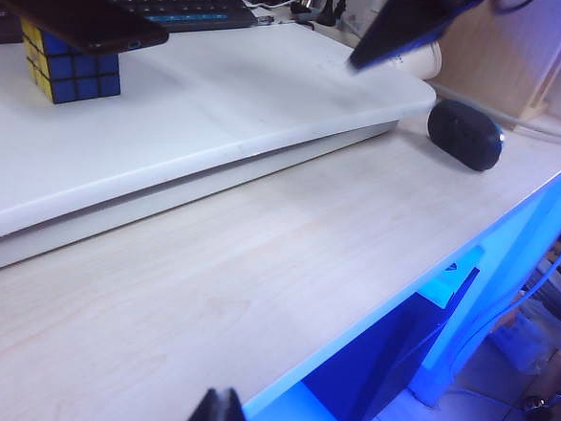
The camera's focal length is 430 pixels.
The white riser at (240, 99) sits 35.6 cm from the gripper's fingertips.
The phone at (87, 16) sits 32.7 cm from the gripper's fingertips.
The cube at (72, 71) sits 33.3 cm from the gripper's fingertips.
